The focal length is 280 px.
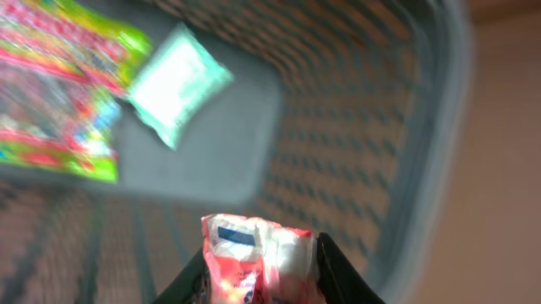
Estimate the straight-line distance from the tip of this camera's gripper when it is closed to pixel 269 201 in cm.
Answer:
30.9

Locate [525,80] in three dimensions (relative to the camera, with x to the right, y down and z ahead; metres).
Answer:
(0.402, -0.114, 0.429)

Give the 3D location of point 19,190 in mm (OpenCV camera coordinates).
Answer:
(-253, 38, 272)

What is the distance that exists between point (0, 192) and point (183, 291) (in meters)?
0.33

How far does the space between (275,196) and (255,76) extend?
181mm

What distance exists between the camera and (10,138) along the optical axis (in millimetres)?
263

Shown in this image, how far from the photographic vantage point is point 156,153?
0.35m

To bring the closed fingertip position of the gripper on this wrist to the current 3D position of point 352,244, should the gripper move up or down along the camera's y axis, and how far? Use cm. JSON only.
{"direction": "down", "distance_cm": 6.2}

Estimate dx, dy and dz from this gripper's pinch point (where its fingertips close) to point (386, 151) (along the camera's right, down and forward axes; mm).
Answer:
(118, -35, 182)

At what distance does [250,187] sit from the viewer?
427mm

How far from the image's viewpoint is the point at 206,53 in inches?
14.03

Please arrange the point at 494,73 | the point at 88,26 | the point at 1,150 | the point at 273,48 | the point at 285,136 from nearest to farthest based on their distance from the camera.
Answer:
the point at 1,150 < the point at 88,26 < the point at 273,48 < the point at 285,136 < the point at 494,73

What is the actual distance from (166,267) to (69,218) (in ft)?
0.49

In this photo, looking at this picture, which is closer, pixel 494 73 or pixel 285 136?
pixel 285 136

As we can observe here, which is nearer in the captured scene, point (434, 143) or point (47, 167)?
point (434, 143)

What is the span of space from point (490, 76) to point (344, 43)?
343mm

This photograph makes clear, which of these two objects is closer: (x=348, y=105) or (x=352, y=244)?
(x=352, y=244)

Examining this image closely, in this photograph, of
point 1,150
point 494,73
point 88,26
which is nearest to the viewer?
point 1,150

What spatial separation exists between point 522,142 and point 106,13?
61.0 cm

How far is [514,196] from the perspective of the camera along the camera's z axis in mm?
427

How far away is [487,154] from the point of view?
46.3 centimetres

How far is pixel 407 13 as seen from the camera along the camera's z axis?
231 mm

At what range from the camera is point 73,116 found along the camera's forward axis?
285mm

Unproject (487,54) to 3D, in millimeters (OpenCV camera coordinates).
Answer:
(376, -171, 472)

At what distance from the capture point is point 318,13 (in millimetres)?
267

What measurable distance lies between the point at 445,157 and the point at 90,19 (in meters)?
0.38

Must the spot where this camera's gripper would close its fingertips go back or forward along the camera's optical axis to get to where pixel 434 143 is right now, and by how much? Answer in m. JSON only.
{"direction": "forward", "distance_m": 0.147}
